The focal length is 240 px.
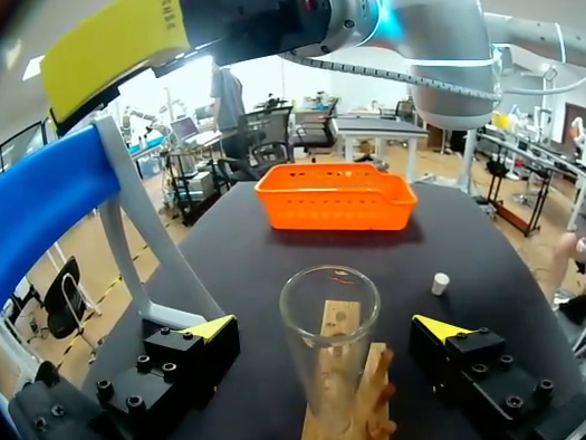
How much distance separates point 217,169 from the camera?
8.453 ft

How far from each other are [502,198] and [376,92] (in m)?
3.382

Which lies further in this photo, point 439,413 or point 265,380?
point 265,380

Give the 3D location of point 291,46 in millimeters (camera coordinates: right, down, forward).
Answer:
(-5, -119, 130)

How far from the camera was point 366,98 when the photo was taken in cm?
437.1

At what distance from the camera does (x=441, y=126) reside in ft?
0.691

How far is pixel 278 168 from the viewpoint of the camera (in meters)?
0.530

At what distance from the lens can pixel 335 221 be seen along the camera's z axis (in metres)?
0.429

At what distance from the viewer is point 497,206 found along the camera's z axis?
1760mm

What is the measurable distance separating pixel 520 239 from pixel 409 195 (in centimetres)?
202.2

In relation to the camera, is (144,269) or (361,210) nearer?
(361,210)

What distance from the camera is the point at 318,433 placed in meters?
0.146

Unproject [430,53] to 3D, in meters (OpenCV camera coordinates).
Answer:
(0.125, -0.166, 0.158)

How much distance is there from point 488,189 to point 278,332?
3.306 metres

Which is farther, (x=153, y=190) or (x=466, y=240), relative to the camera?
(x=153, y=190)

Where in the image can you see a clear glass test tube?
[328,369]

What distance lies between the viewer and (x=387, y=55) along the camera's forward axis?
3448 mm

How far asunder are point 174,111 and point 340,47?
318.9 cm
